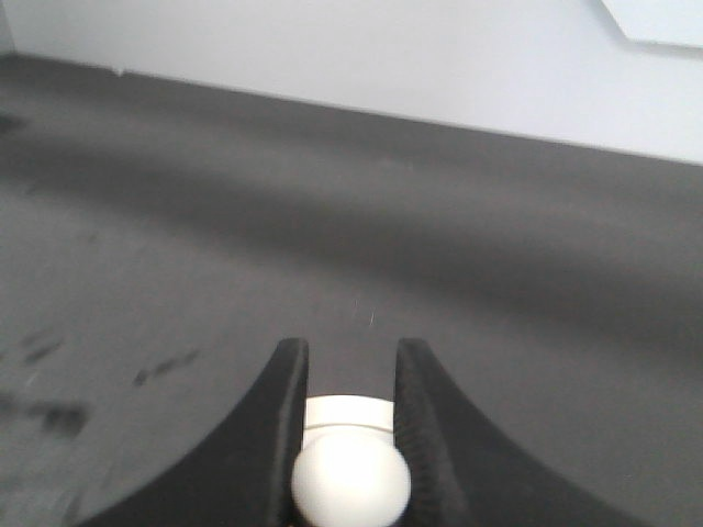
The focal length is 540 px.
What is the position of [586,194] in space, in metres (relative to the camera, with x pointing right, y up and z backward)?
(0.233, 0.050, -0.549)

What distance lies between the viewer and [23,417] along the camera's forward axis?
0.974 ft

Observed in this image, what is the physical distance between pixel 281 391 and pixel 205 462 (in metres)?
0.02

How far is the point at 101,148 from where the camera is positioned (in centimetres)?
61.0

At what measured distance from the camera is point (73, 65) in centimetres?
90.4

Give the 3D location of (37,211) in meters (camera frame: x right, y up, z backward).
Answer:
(-0.282, 0.030, -0.485)

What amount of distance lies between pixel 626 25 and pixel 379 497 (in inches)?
25.02

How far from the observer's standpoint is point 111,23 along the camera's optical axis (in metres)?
0.85

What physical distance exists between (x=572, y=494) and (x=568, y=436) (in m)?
0.26

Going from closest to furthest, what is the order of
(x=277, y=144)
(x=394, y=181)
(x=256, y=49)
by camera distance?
(x=394, y=181), (x=277, y=144), (x=256, y=49)

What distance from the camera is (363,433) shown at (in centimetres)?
8.4

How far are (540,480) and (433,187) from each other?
496mm

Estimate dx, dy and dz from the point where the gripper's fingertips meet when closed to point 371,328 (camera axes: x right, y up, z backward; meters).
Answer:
(0.012, -0.027, -0.246)

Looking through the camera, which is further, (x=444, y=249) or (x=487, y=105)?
(x=487, y=105)

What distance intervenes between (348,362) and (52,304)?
0.21 metres

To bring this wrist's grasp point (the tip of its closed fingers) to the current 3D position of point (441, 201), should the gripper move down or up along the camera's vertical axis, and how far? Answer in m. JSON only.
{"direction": "up", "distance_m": 0.072}

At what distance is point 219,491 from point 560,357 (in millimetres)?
327

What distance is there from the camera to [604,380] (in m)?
0.34

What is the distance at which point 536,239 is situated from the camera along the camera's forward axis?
1.544 ft

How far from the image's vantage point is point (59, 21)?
889 mm

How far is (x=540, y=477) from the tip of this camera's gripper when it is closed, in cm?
5.6

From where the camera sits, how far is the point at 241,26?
76.5cm

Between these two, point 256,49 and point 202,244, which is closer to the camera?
point 202,244

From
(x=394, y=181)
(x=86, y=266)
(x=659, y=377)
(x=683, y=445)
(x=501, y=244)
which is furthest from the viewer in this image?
(x=394, y=181)

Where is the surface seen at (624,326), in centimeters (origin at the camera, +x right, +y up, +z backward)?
(18.8, -5.7, -38.0)

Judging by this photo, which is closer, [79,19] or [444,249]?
[444,249]

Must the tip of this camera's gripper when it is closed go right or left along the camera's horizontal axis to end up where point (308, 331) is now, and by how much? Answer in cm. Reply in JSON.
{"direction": "left", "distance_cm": 3.1}
